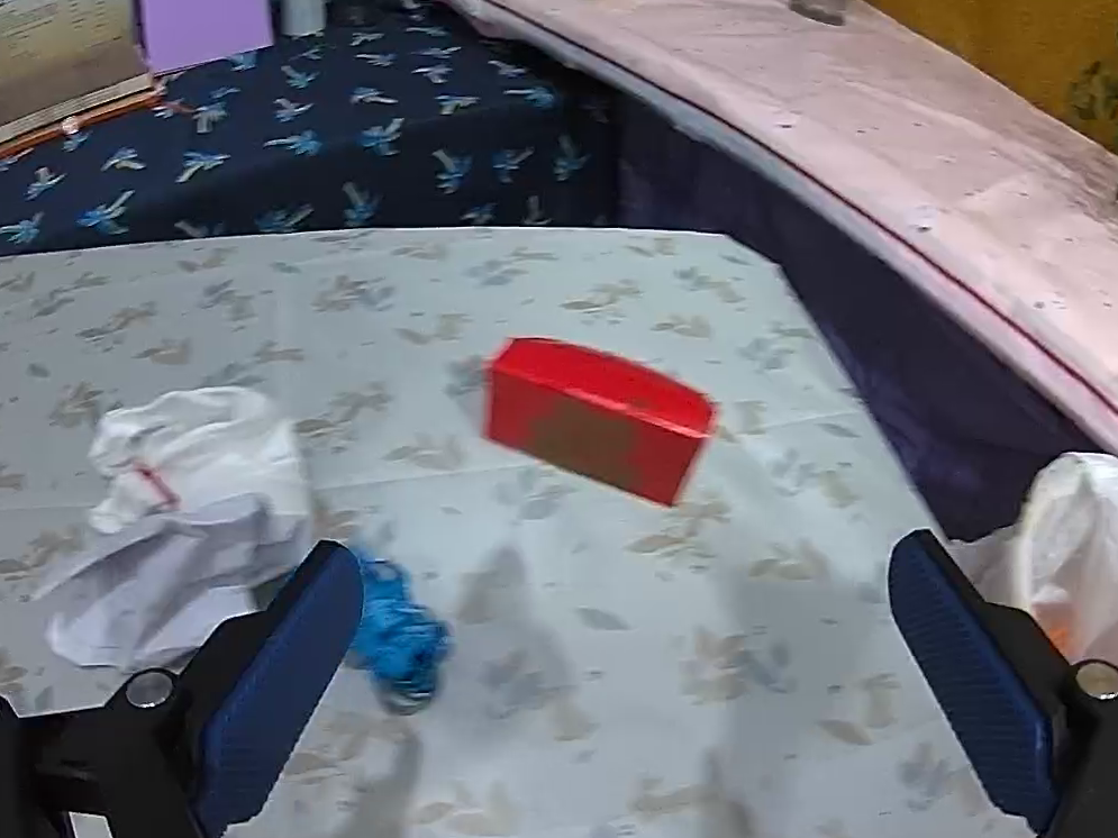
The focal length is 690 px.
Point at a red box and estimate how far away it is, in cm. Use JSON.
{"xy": [597, 415], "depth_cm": 26.6}
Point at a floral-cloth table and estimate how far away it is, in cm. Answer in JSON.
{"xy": [505, 737], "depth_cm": 20.5}
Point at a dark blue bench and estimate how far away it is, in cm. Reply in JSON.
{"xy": [280, 153], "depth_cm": 53.2}
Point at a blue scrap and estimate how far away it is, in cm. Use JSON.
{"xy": [399, 630], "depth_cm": 19.8}
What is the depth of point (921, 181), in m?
0.542
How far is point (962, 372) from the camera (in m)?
0.576
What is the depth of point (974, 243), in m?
0.443
